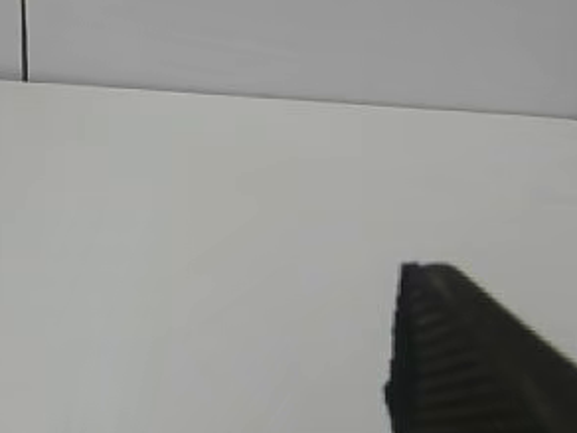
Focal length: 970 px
How far does the camera sit from the point at <552, 242>? Give it in cm.
53.8 cm
What's the distance from my viewpoint to the point at <24, 313>? Give it in cm.
44.1 cm
Would you say the point at <321, 244> sits under 130 cm away from the camera? (Y/N)
Y
closer to camera: the point at <255, 362> or the point at <6, 56>?
The point at <255, 362>
Find the depth of the point at <297, 60>. Give it in cm.
60.0 cm
What's the camera depth reading for the point at <172, 125>? Give it in cm.
57.4 cm
